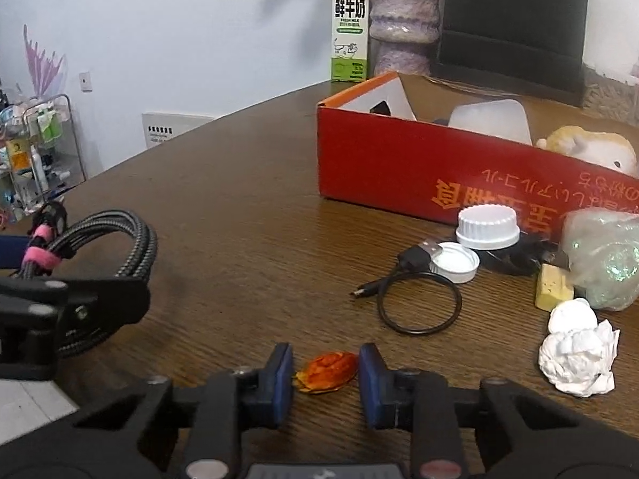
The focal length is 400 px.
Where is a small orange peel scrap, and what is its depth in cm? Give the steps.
Position in the image: (328, 369)
Endpoints: (322, 354), (331, 391)
Size in pixels = sqrt((331 - 322)^2 + (391 - 354)^2) = 38 px
Real size: about 1.6 cm
Distance = focal length * real size / size in pixels = 400 * 1.6 / 38 = 16.8 cm
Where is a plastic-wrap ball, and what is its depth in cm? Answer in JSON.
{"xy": [611, 259], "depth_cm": 17.8}
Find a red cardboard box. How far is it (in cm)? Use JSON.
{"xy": [432, 172], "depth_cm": 25.9}
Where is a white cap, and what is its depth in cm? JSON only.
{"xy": [487, 224], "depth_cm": 22.6}
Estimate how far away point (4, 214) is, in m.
1.654
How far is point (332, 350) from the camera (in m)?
0.187
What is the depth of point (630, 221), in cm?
17.5
